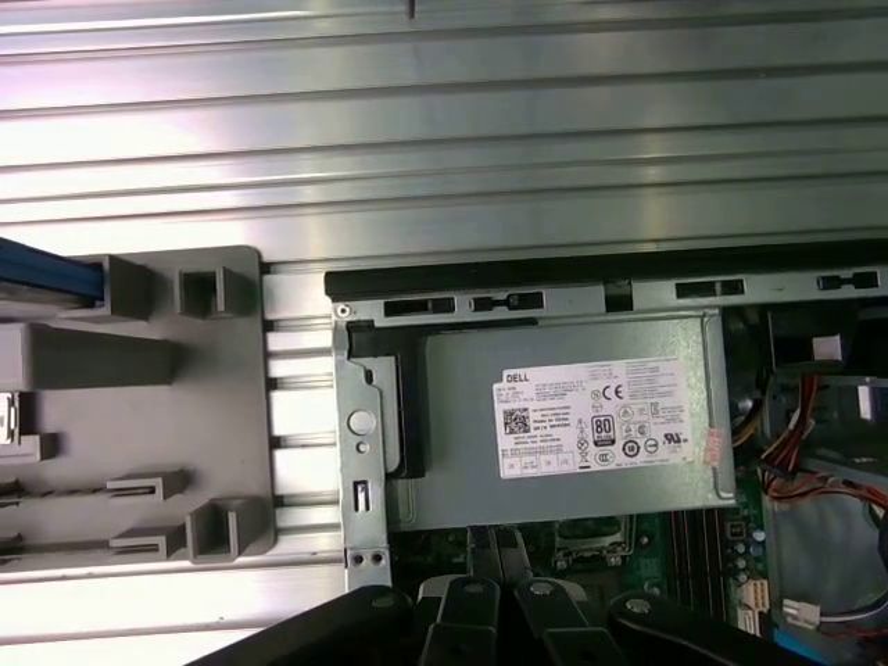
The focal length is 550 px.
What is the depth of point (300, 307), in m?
0.375
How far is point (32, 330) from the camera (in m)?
0.231
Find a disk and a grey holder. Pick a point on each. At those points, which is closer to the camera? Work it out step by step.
Disk: at (47, 279), depth: about 28.8 cm
Grey holder: at (153, 361), depth: about 34.2 cm
Compare the depths: 28.8 < 34.2
Closer to the camera: disk
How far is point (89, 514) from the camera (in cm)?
36.2
